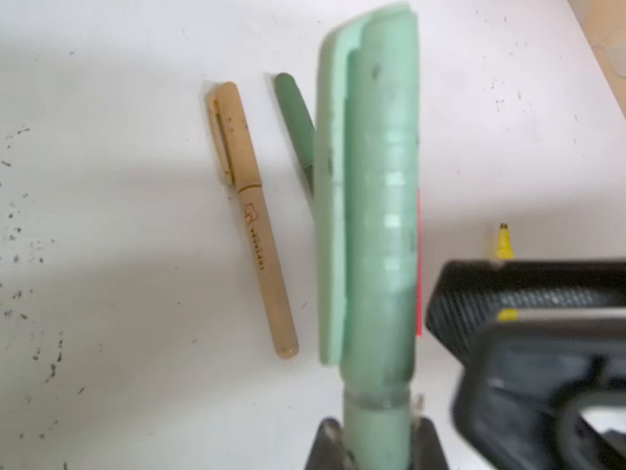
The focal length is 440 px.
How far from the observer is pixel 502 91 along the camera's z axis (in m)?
0.414

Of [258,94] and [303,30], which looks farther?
[303,30]

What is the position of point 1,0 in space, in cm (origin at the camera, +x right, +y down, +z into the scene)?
(-13.5, -9.8, 20.8)

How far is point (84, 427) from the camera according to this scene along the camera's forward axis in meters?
0.176

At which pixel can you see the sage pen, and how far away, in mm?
(375, 409), 85 mm

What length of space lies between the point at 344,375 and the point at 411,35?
6.0 cm

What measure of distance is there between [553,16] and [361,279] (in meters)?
0.663

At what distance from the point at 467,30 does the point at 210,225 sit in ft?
1.120

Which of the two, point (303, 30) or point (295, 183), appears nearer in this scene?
point (295, 183)

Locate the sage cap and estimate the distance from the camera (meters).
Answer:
(372, 181), 0.078 meters

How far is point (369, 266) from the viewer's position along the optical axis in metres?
0.081

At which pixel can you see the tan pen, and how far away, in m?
(254, 222), 0.223 m

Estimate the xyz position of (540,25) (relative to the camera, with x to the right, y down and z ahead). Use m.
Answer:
(0.302, -0.260, 0.528)

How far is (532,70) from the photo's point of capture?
46.5 cm

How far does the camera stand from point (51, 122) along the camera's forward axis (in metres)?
0.202

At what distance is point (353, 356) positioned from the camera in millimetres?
85

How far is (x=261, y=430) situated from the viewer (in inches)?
8.01

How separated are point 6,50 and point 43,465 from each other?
15.4 centimetres

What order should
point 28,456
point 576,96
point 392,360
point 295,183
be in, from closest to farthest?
point 392,360 < point 28,456 < point 295,183 < point 576,96

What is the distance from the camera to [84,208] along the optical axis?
197 millimetres
